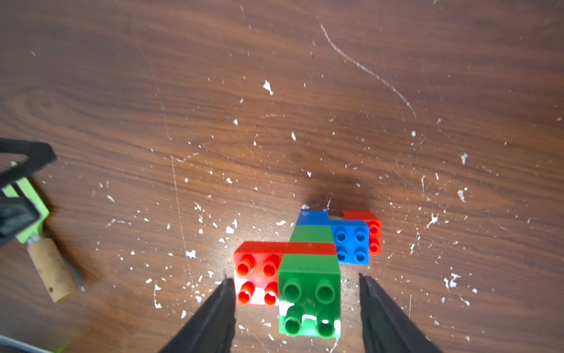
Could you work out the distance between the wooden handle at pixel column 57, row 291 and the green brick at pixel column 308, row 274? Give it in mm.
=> 349 millimetres.
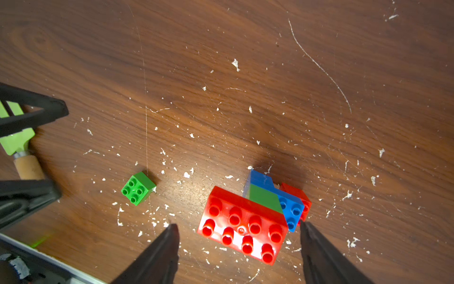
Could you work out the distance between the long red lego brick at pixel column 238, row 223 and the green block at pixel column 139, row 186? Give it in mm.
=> 180 millimetres.
